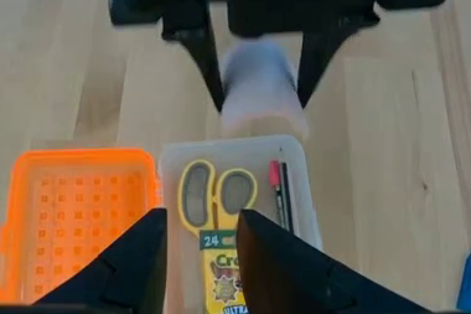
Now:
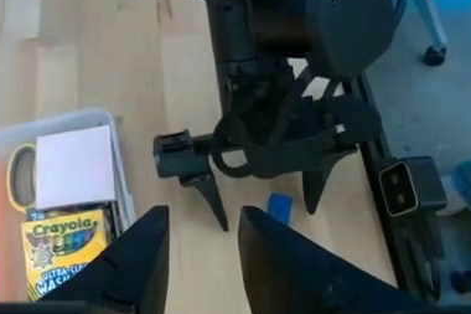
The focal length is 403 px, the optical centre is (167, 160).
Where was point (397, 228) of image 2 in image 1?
out of view
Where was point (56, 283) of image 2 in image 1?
out of view
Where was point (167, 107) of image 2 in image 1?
[351, 139]
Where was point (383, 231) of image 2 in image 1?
out of view
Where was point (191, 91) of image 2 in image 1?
[378, 124]
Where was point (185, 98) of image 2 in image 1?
[371, 132]
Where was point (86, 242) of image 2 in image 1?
hidden
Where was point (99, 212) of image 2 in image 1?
hidden
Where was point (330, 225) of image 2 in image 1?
out of view
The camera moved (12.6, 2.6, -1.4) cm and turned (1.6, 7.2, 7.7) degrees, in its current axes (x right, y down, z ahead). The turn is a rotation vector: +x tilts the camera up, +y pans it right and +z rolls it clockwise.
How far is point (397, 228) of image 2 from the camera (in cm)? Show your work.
Match in image 1: out of view, so can't triangulate
Depth ≈ 36.3 cm
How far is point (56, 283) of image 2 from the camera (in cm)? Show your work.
Match in image 1: out of view, so can't triangulate
Depth ≈ 33.0 cm
